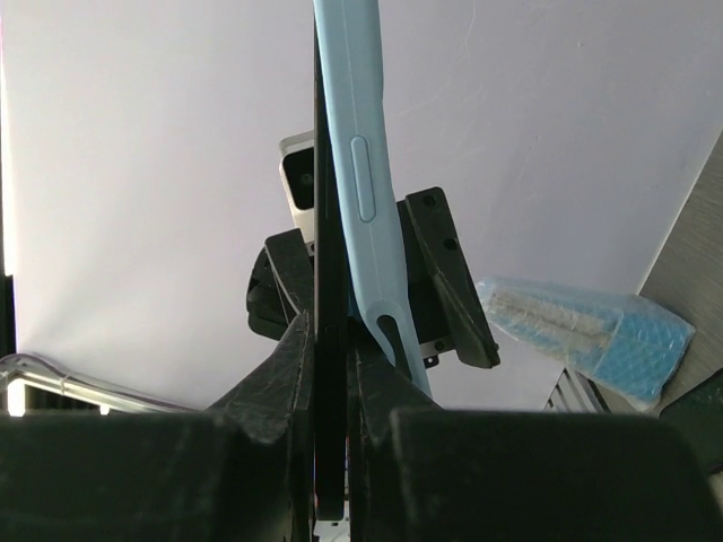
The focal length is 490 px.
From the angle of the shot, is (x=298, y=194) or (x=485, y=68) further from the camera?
(x=485, y=68)

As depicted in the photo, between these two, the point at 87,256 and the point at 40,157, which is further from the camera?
the point at 87,256

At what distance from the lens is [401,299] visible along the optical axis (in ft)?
0.380

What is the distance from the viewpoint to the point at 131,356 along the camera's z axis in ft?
2.770

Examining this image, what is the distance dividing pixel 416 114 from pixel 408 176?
83 millimetres

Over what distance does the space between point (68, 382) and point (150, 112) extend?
0.513m

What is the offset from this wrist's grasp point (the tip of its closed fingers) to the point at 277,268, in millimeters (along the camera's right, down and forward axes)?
(-38, -19, 120)

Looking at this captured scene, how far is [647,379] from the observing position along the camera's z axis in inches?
20.64

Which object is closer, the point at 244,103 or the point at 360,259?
the point at 360,259

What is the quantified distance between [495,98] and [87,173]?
0.602 metres

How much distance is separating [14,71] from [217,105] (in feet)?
1.003

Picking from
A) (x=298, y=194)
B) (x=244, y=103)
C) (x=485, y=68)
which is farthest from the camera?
(x=244, y=103)

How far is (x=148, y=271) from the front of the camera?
77.9cm

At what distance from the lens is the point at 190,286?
2.564ft

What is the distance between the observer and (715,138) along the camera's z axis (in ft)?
1.917

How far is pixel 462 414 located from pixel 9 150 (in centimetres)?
90.5

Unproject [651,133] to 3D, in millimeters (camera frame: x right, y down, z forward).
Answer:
(370, -176, 636)

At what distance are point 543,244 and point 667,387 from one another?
0.248 meters

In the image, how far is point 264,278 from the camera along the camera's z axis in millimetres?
369

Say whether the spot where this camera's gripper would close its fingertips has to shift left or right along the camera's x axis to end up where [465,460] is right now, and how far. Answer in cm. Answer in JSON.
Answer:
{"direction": "right", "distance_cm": 1.6}

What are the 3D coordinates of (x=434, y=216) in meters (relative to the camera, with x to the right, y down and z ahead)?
(0.040, -0.031, 0.276)

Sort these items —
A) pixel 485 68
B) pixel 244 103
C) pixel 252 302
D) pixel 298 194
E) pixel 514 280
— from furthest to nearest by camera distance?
1. pixel 244 103
2. pixel 485 68
3. pixel 514 280
4. pixel 252 302
5. pixel 298 194

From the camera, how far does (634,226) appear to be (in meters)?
0.681

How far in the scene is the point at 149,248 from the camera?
0.764 metres

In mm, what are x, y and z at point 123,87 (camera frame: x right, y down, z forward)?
(-337, -259, 674)

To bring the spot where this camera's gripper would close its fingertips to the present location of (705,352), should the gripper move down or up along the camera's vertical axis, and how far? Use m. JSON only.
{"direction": "down", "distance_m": 0.063}

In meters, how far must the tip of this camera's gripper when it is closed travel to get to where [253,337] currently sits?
0.685
